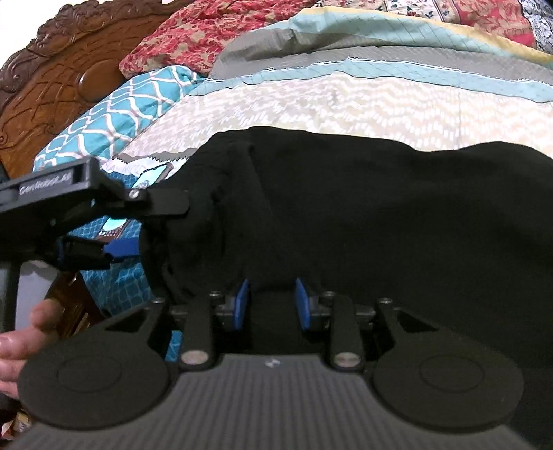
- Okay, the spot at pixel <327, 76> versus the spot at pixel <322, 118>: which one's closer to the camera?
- The spot at pixel <322, 118>.
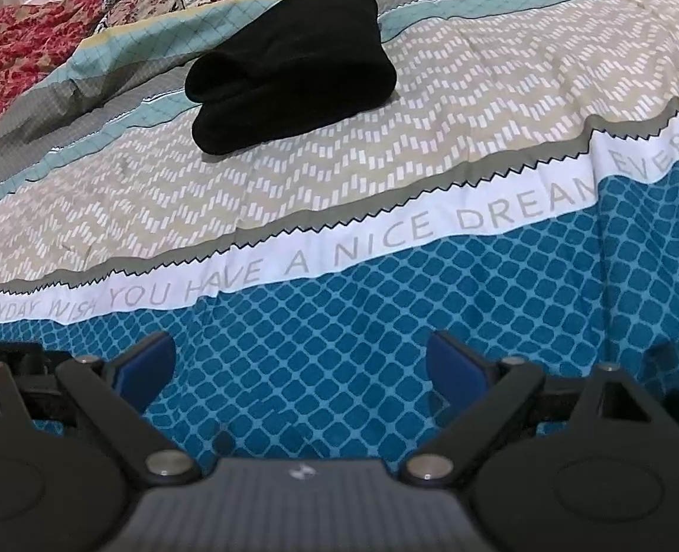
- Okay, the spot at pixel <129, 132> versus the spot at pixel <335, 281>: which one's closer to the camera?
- The spot at pixel <335, 281>.
